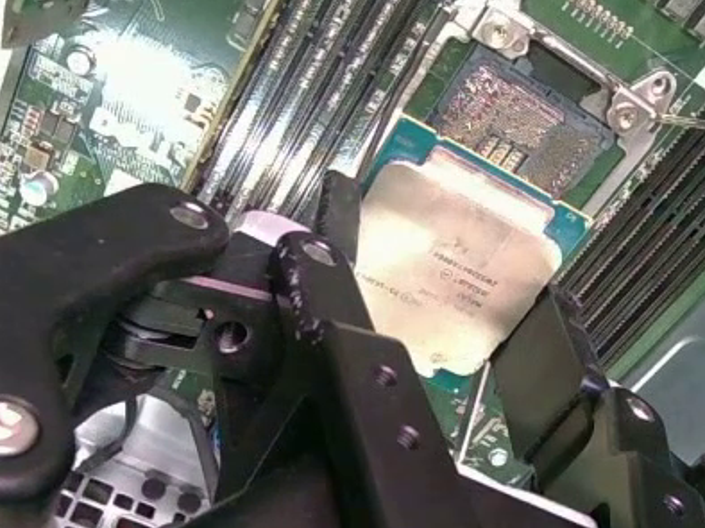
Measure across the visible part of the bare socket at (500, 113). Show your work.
Real size ≈ 5.2 cm
Opposite edges: (452, 83), (591, 170)
Apparent size = √((591 − 452)² + (170 − 83)²) = 164 px
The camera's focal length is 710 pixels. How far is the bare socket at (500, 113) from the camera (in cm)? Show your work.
Depth = focal length × real size ÷ apparent size = 710 × 5.2 ÷ 164 = 22.5 cm
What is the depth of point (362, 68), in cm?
20.6
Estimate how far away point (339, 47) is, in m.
0.20
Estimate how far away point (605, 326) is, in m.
0.25
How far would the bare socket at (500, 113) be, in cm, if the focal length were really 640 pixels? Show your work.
Depth = focal length × real size ÷ apparent size = 640 × 5.2 ÷ 164 = 20.3 cm
